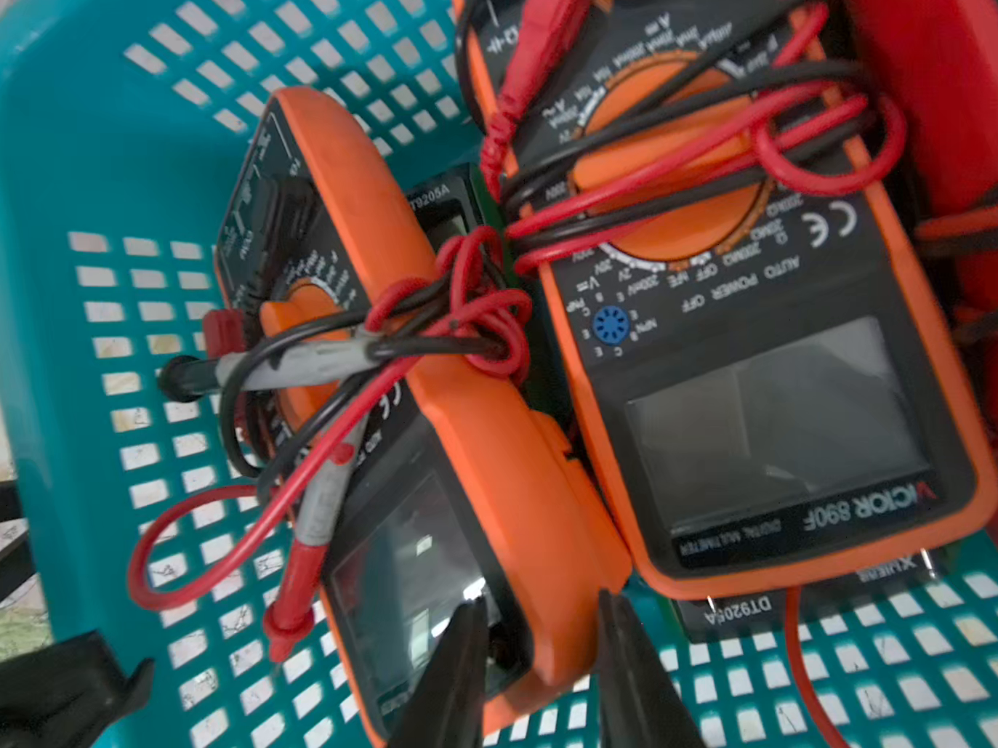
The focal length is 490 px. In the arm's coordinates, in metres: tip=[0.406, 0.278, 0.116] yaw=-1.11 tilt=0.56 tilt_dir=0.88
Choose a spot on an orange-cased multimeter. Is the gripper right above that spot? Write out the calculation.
Orange-cased multimeter: pixel (782, 424)
Where the gripper would land: (541, 623)
Error right in the image: about 0.049 m
Error up in the image: about 0.037 m
Image right, in the arm's axes = (cos(yaw), sin(yaw)) = (cos(-1.11), sin(-1.11)) = (0.445, -0.896)
Image up, in the arm's axes = (-sin(yaw), cos(yaw)) = (0.896, 0.445)
Move = error right * image right + error up * image up = 0.049 * (0.445, -0.896) + 0.037 * (0.896, 0.445) = (0.055, -0.027) m
New position = tip + move = (0.406, 0.278) + (0.055, -0.027) = (0.461, 0.251) m
Distance to move = sqrt(0.055^2 + (-0.027)^2) = 0.061 m
Lined up (within 0.02 m)? 0.061 >= 0.02, so no
